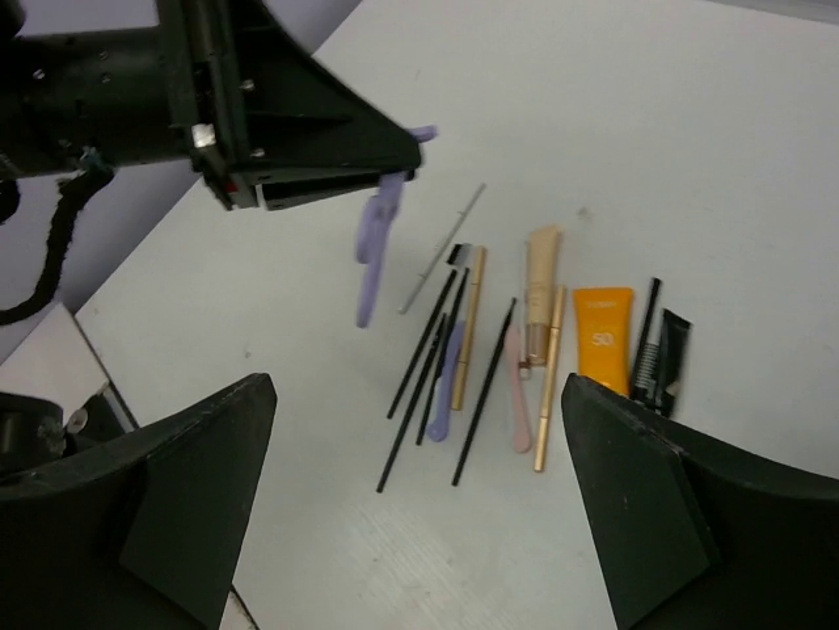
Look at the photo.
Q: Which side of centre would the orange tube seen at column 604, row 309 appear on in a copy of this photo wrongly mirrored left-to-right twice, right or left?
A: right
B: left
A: A
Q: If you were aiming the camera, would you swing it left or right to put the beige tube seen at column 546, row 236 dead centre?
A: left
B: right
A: B
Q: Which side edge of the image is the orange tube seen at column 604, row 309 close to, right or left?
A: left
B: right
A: B
